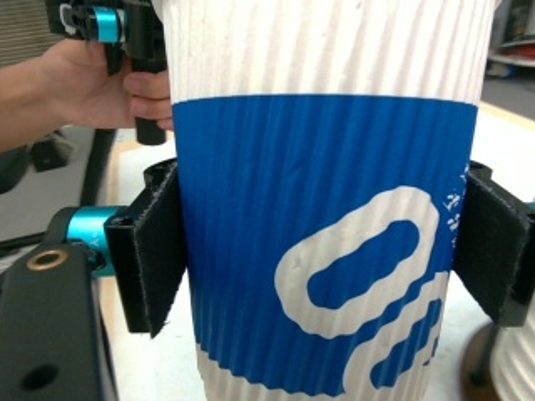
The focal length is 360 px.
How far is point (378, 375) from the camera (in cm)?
7.7
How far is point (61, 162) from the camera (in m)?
2.087
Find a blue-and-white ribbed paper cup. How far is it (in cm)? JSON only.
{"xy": [323, 201], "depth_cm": 6.5}
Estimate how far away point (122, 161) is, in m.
0.502
